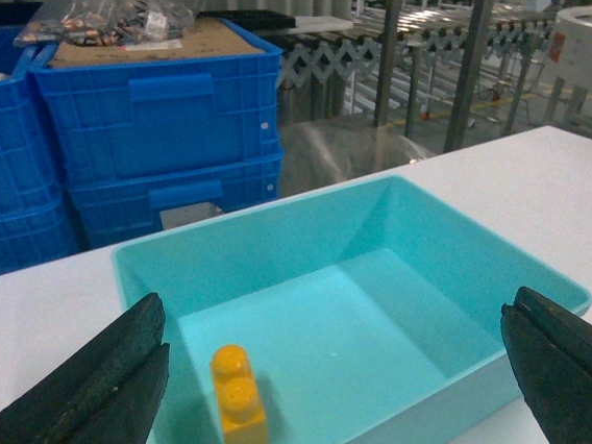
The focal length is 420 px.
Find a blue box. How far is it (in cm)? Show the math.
Pixel: (148, 118)
Edge pixels: (53, 117), (275, 87)
Apparent size = √((275 − 53)² + (117 − 87)²) = 224 px
True size ≈ 29.3 cm
Distance from the camera = focal length × true size / apparent size = 420 × 29.3 / 224 = 54.9 cm
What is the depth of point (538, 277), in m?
0.351
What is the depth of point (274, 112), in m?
0.636
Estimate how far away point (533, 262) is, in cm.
35.2
